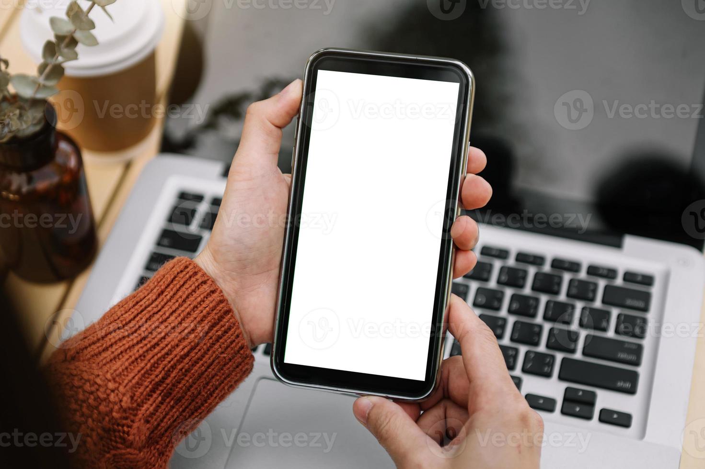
How far does the camera sit from the black keyboard key seen at (598, 375)? (Unit: cm)
=> Approx. 43.4 cm.
How far does the camera sit from the laptop keyboard seen at (512, 315)? (Unit: cm)
=> Approx. 45.2 cm.
How far does the camera sit from the smartphone? (Unit: cm)
=> Approx. 41.7 cm.
